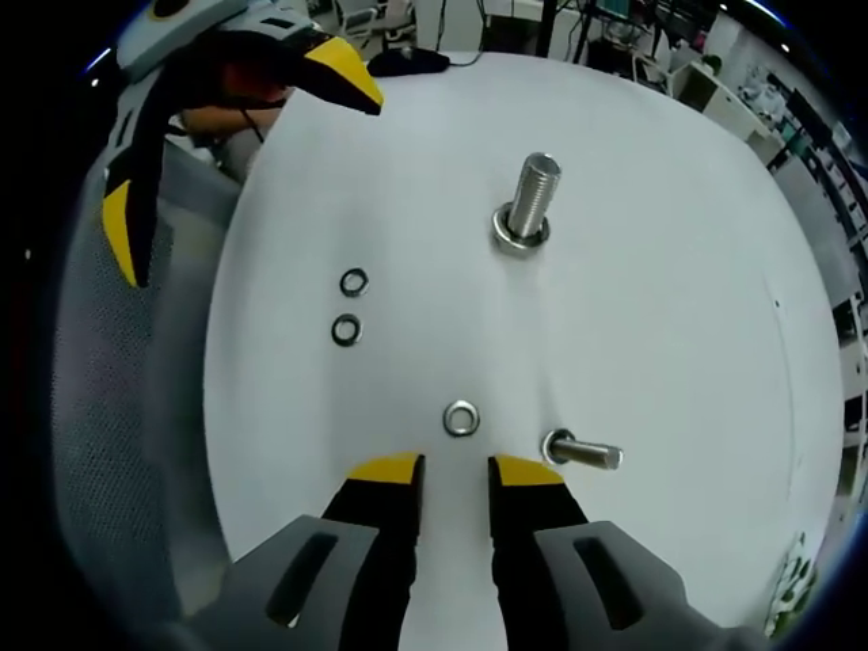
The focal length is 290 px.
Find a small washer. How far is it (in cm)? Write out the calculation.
Location: (459, 406)
Edges: (461, 400), (461, 436)
Size in pixels = 436 - 400 = 36 px
Real size ≈ 1.8 cm
Depth = focal length · real size / size in pixels = 290 · 1.8 / 36 = 14.5 cm
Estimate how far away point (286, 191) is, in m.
0.194
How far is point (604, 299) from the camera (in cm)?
16.2
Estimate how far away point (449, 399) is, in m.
0.146
